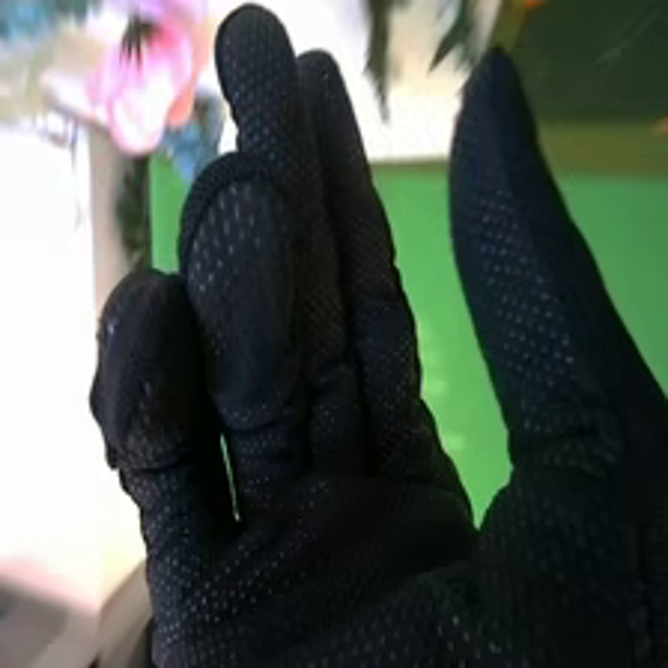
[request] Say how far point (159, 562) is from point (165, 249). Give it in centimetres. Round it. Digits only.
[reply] 73
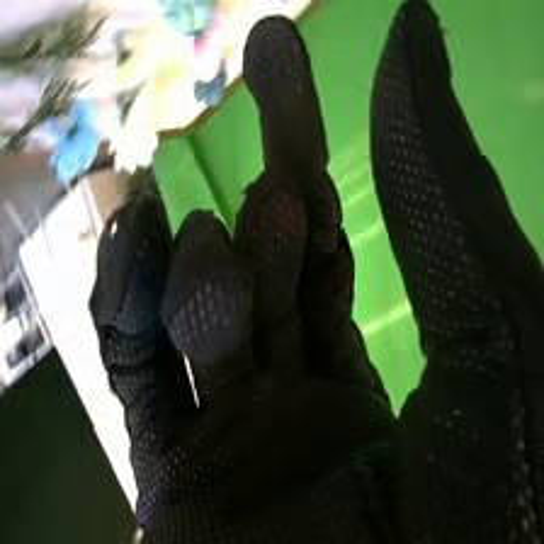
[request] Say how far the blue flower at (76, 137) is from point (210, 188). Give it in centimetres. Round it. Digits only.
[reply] 60
